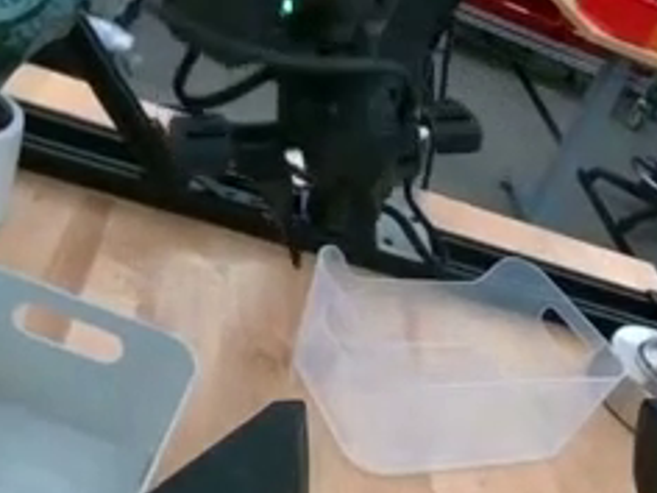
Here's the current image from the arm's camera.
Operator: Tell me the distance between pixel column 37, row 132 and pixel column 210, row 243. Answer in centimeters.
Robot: 16 cm.
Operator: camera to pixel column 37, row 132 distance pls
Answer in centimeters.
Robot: 71 cm.
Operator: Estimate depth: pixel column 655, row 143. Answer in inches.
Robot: 149 in.
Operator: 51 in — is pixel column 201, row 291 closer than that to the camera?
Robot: Yes.
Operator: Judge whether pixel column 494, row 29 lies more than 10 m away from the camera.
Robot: No.
